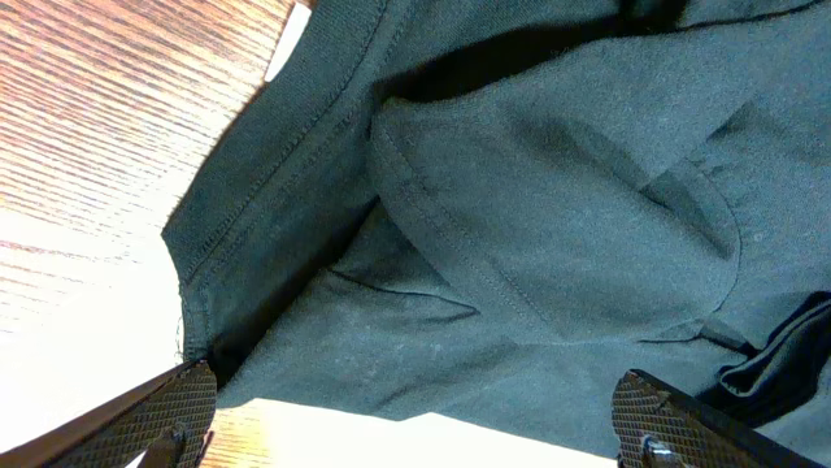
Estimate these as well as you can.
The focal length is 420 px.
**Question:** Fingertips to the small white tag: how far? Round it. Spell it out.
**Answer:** eleven centimetres

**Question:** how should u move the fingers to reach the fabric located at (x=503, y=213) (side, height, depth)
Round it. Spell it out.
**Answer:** right: three centimetres, up: one centimetre, forward: seven centimetres

